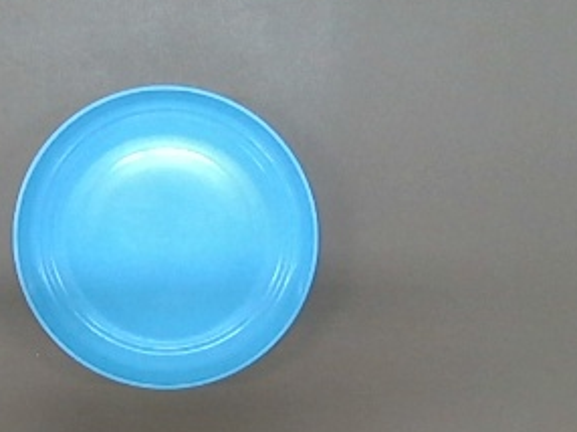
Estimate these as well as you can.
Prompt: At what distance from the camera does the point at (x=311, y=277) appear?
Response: 51.7cm.

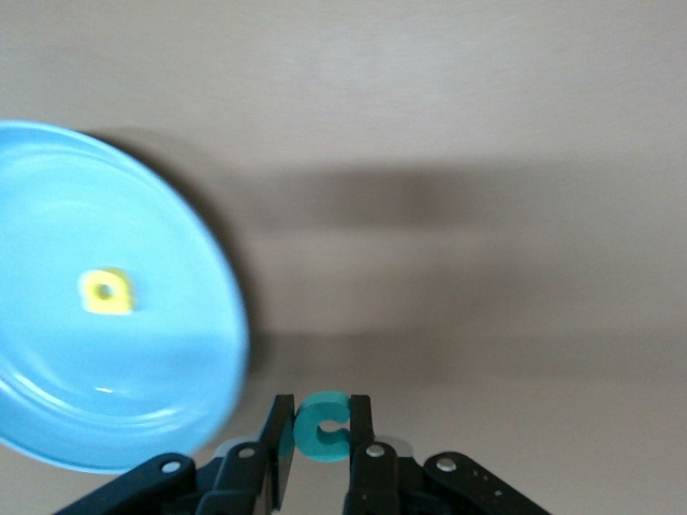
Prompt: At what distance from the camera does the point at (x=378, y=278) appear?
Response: 21.5cm.

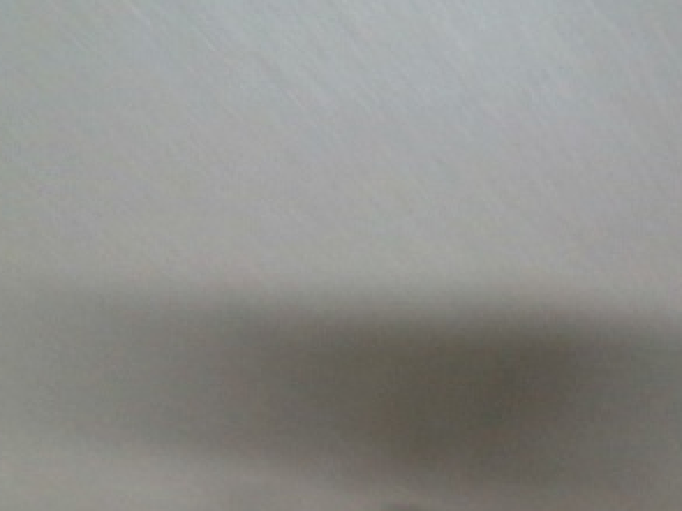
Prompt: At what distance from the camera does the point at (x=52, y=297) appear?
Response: 18.3cm.

